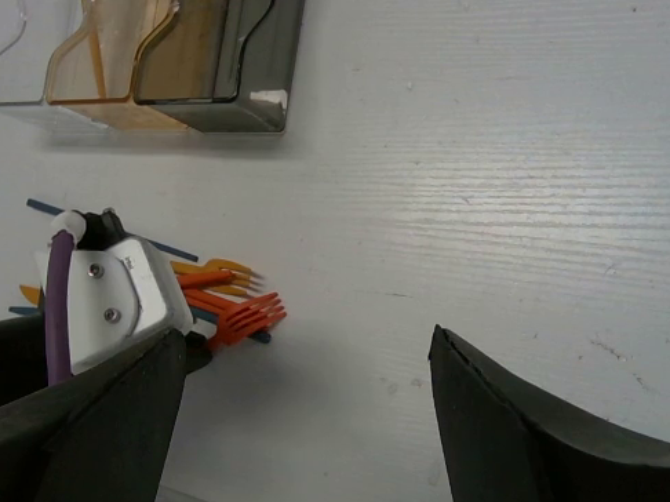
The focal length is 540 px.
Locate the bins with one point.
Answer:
[254, 25]

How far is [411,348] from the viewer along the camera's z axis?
315 millimetres

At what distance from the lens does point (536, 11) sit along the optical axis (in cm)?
31.3

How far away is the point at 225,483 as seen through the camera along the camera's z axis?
13.82 inches

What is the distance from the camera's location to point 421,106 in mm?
333

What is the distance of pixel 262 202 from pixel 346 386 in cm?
13.6

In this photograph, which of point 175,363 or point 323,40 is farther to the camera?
point 323,40

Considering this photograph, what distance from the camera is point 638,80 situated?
11.27 inches

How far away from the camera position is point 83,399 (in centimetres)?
9.0

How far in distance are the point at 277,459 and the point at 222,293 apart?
117 millimetres

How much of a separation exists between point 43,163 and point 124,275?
31.6cm

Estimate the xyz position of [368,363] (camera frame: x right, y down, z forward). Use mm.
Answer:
(20, 68, 323)

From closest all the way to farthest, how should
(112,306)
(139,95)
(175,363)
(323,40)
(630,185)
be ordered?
(175,363) → (112,306) → (630,185) → (139,95) → (323,40)

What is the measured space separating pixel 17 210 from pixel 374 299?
0.34 metres

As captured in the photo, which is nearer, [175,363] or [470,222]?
[175,363]

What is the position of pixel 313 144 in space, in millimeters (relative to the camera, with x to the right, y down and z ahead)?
(-14, -70, 360)

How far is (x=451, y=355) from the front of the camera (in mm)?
124

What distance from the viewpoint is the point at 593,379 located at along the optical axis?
274 millimetres
